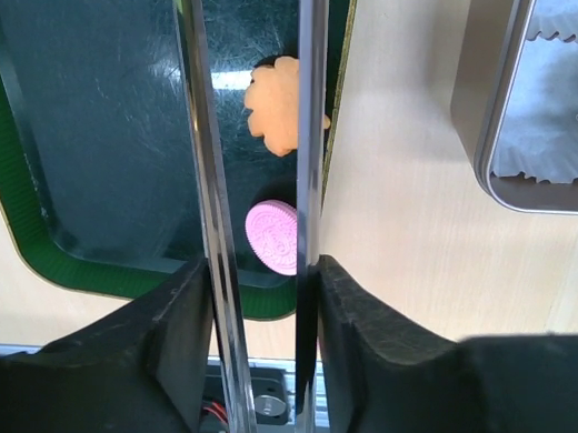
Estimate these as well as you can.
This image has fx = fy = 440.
Query: From this vantage point, how far off is the pink cookie at (272, 235)? Use cm. Leave out the unit.
Result: 23.7
Query: From this vantage point, how far off is the orange cookie at (272, 106)? Use cm. Leave out the unit.
Result: 19.3
Query: From this vantage point, how far off is pixel (271, 71)? Use cm. Leave out the unit.
Result: 18.8
Query: From this vantage point, how far off is the dark green-rimmed tray at (57, 131)? Use cm. Leave out the unit.
Result: 23.3
Query: From this vantage point, how far off is pixel (37, 99)? Use cm. Leave out the unit.
Result: 22.2
Query: From this vantage point, how far off is pixel (249, 247)? Use cm. Leave out the unit.
Result: 26.4
Query: From where this photo was taken, how far away is pixel (159, 169)? Use cm. Leave out the unit.
Result: 24.1
Query: How far into the scene is pixel (488, 188), counting from the camera? Use cm. Leave out the unit.
Result: 16.0
